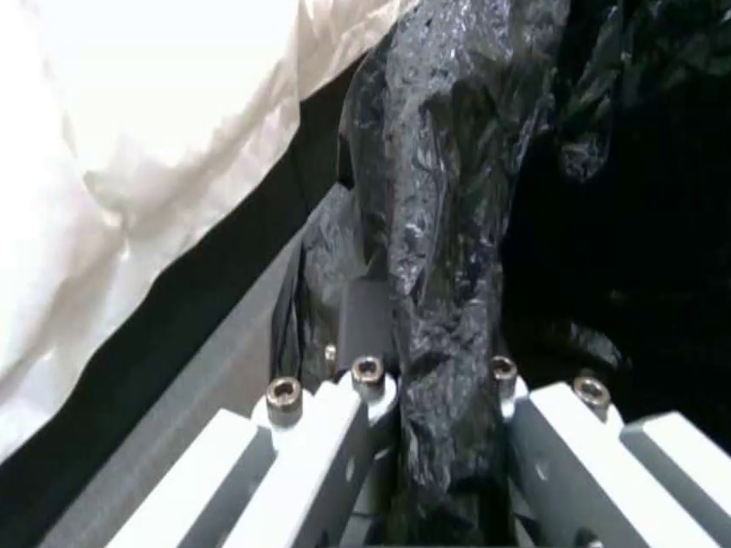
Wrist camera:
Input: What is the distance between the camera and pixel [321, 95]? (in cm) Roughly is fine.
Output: Roughly 57 cm
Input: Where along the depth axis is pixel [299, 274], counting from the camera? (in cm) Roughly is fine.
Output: Roughly 16 cm
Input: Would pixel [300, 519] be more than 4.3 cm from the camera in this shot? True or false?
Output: True
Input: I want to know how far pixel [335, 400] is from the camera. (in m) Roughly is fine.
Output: Roughly 0.09 m
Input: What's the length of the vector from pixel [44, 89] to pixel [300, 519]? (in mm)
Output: Roughly 286 mm
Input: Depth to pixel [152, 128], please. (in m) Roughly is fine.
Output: Roughly 0.31 m
